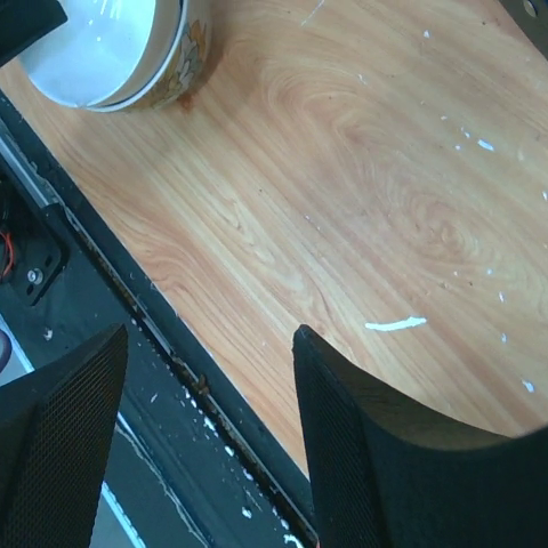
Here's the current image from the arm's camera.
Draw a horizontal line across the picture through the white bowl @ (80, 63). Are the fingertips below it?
yes

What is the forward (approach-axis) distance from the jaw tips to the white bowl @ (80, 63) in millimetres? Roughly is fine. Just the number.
209

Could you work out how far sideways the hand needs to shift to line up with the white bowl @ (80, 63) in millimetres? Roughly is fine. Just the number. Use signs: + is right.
-86

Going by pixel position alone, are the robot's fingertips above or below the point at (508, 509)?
above

